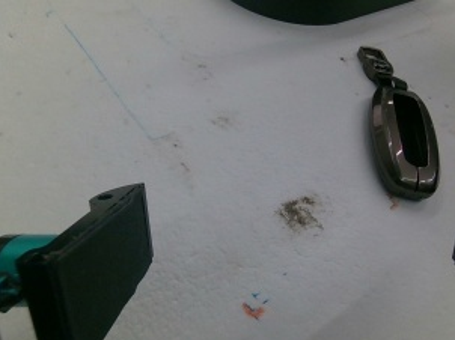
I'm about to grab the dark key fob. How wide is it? 1.5 in
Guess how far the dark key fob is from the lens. 7.9 in
